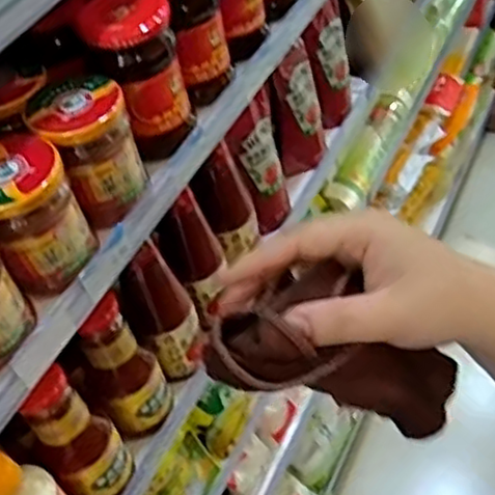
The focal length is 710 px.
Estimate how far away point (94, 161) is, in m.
0.459
